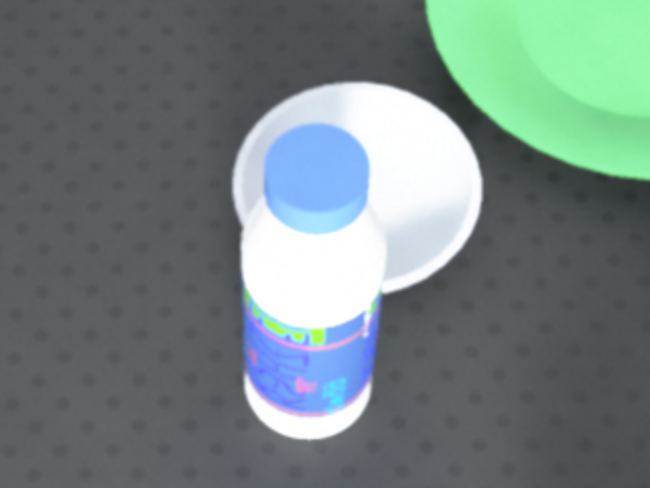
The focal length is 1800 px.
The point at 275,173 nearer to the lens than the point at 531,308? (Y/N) Y.
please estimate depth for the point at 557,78 Somewhere near 688 mm.
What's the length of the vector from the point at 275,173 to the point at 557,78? 212 mm or so.
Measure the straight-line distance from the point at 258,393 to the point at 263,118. Straight line: 108 mm.
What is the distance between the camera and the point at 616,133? Somewhere near 669 mm.
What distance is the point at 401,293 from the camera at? Approximately 644 mm.
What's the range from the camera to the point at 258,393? 603 mm or so.
